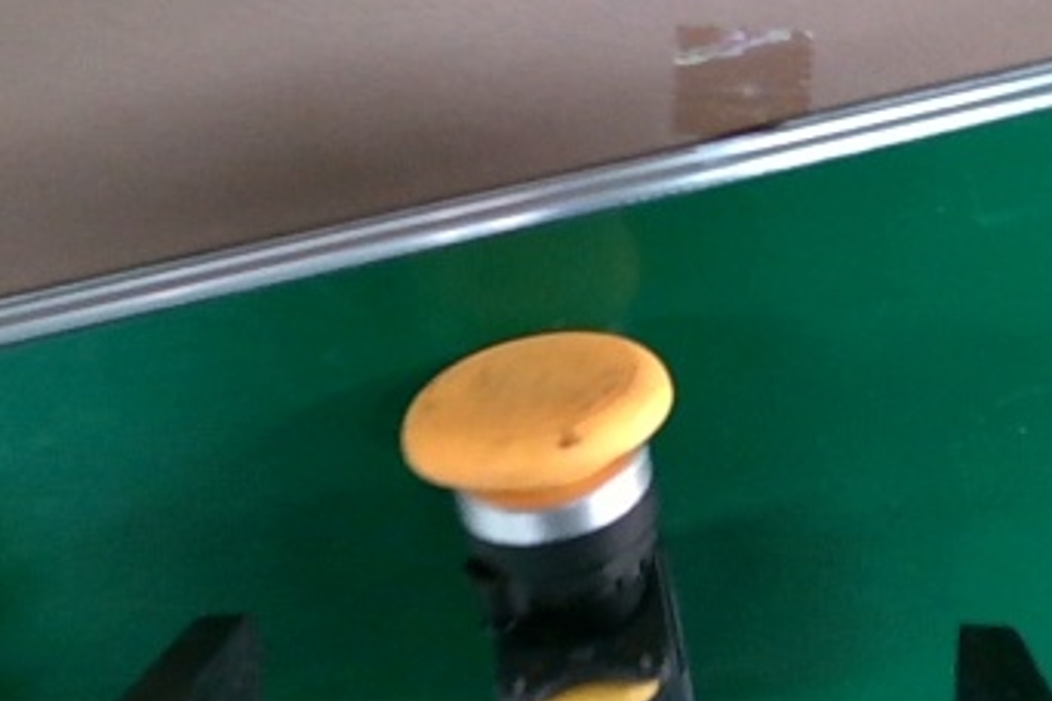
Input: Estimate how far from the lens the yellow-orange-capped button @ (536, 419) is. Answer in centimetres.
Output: Measured from the camera, the yellow-orange-capped button @ (536, 419) is 17.4 cm away.
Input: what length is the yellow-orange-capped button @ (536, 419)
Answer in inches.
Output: At its longest, the yellow-orange-capped button @ (536, 419) measures roughly 1.5 in.
